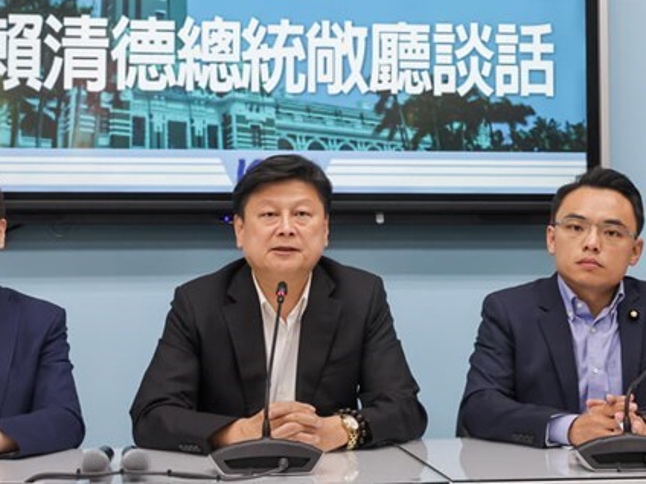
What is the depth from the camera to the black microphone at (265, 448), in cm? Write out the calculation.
Edge pixels: (287, 286), (216, 467)
True span parallel to the image plane: about 34.5 cm
Span in pixels = sqrt((287 - 216)^2 + (467 - 286)^2) = 194 px
Focal length: about 1340 px
Depth = focal length * true span / span in pixels = 1340 * 34.5 / 194 = 238.3 cm
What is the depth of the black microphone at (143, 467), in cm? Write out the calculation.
Edge pixels: (118, 463), (281, 470)
True span parallel to the image plane: about 28.4 cm
Span in pixels = sqrt((281 - 118)^2 + (470 - 463)^2) = 163 px
Depth = focal length * true span / span in pixels = 1340 * 28.4 / 163 = 233.5 cm
